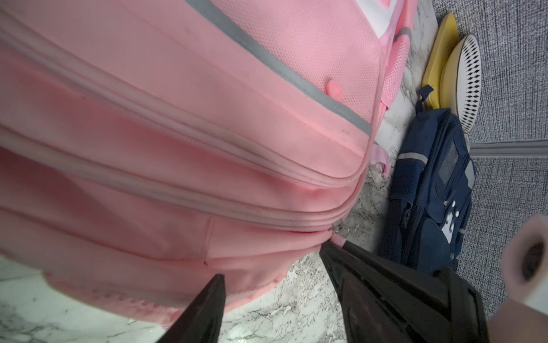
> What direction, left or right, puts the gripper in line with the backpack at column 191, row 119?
left
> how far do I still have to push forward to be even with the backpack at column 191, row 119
0.030 meters
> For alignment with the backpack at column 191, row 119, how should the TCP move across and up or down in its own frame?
left 0.041 meters, up 0.068 meters
